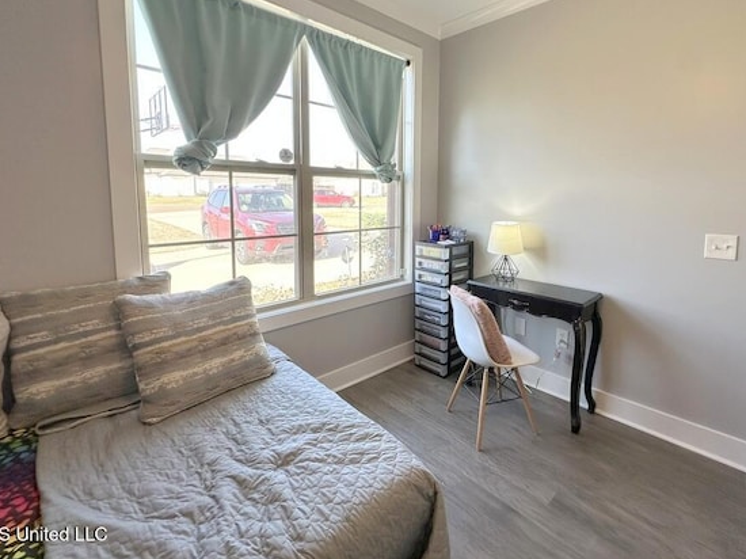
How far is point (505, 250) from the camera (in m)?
2.398
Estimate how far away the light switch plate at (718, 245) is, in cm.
184.8
